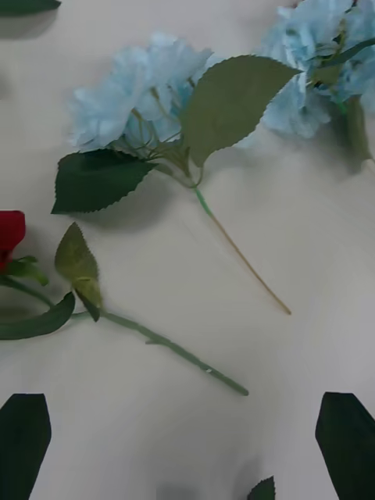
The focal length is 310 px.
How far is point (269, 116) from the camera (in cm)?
35.3
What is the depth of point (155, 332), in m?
0.276
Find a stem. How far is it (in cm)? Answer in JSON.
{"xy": [152, 337], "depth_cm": 27.4}
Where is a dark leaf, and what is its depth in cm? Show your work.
Location: (93, 181)
Opposite edges: (55, 182), (142, 178)
Size in the image = √((142 - 55)² + (182 - 178)²) = 87 px
Actual size ≈ 7.3 cm
Distance from the camera = focal length · actual size / size in the image = 310 · 7.3 / 87 = 26.0 cm
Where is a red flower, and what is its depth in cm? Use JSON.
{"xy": [12, 226], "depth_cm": 20.5}
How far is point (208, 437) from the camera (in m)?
0.282
